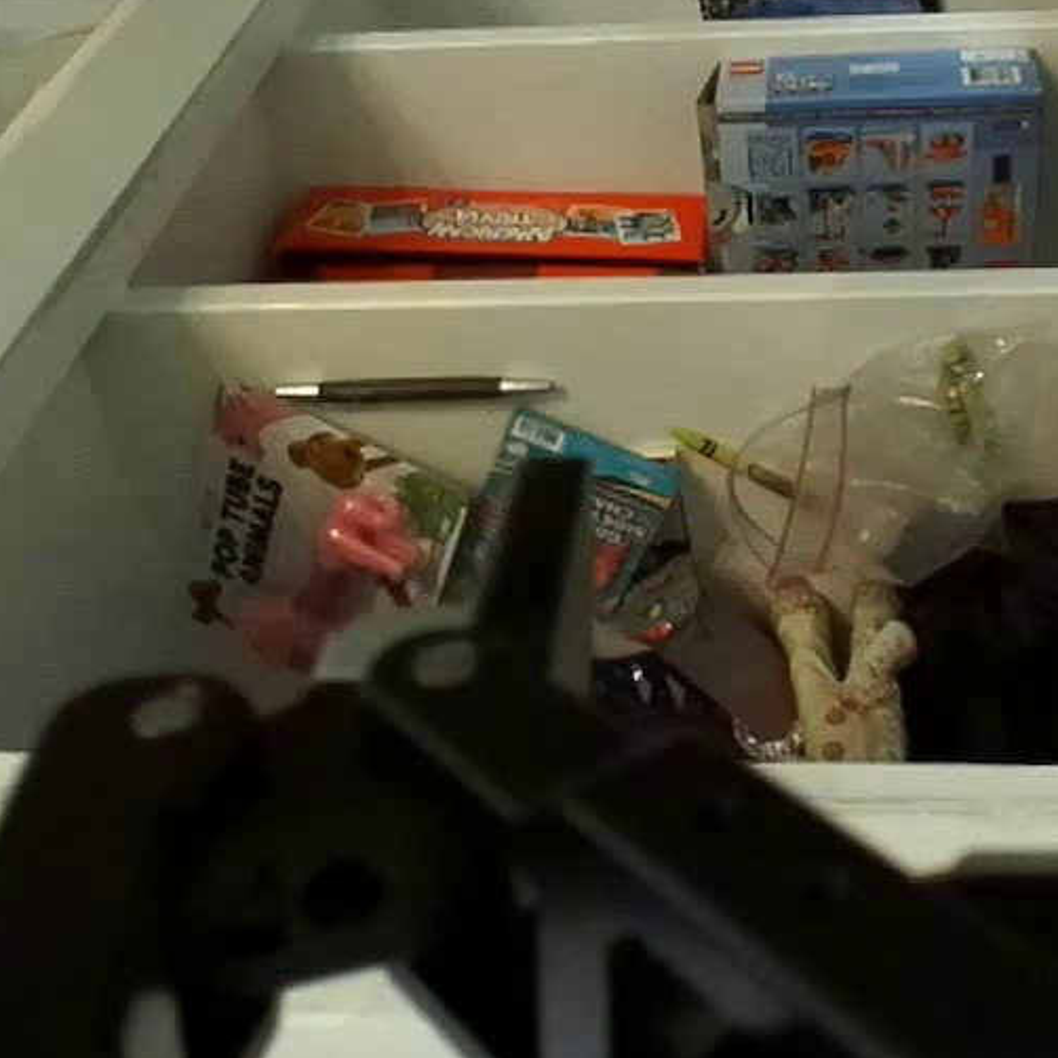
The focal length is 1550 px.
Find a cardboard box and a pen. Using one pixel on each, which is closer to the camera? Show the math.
Cardboard box: at (871, 146), depth: about 91.0 cm
Pen: at (412, 388), depth: about 74.7 cm
Comparison: 74.7 < 91.0
Closer: pen
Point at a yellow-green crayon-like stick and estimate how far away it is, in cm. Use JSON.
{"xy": [702, 445], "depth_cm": 75.8}
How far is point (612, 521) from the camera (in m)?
0.76
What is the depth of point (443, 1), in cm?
125.8
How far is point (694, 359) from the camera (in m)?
0.73
